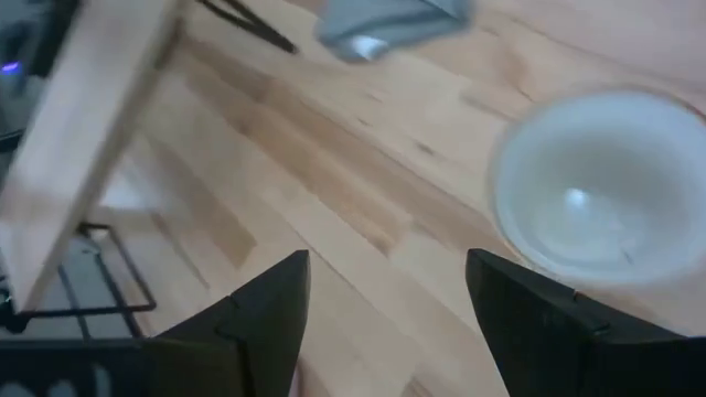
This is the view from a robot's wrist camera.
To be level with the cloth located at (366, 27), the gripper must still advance 318 millimetres.
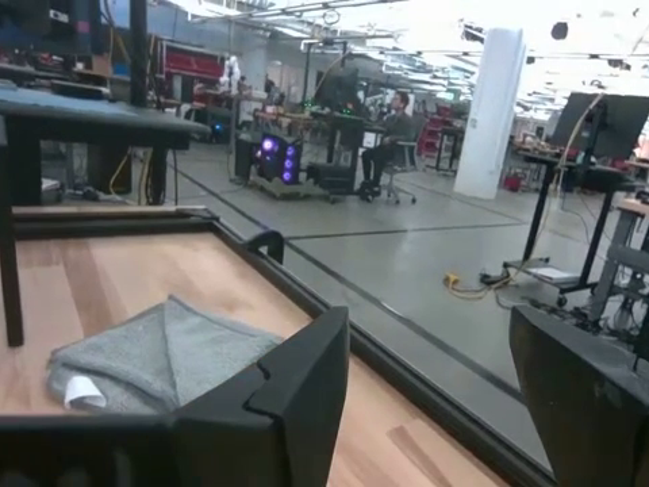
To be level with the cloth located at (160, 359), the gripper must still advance 232 millimetres.
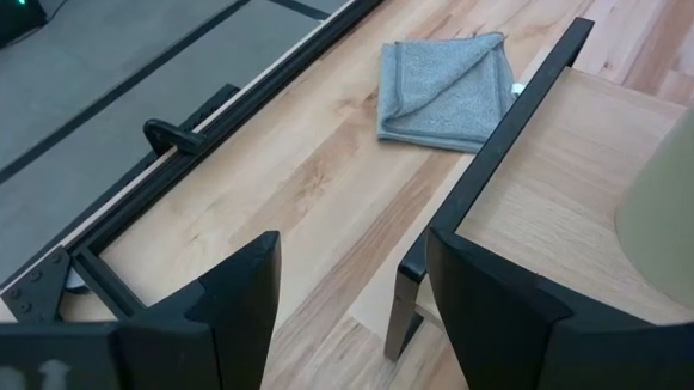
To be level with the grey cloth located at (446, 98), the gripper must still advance 346 millimetres.
